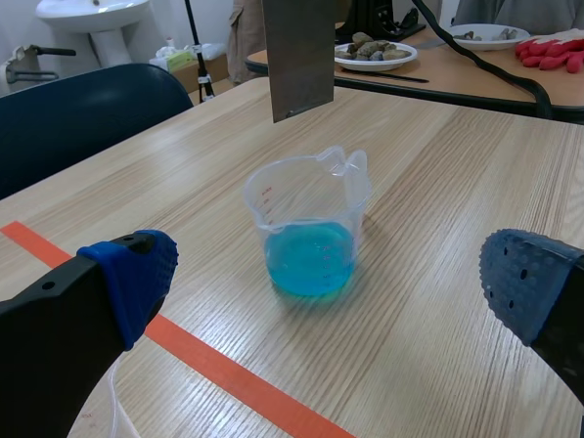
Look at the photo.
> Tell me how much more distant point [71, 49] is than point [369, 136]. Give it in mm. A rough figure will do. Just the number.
1698
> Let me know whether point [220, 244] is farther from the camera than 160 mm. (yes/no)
Yes.
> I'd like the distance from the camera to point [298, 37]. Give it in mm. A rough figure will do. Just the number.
204
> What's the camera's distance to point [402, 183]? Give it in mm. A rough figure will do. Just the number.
433
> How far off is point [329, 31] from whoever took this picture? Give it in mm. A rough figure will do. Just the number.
210
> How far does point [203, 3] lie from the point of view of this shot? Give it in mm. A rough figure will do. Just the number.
2144
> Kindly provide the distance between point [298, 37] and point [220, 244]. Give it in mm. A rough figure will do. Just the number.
219
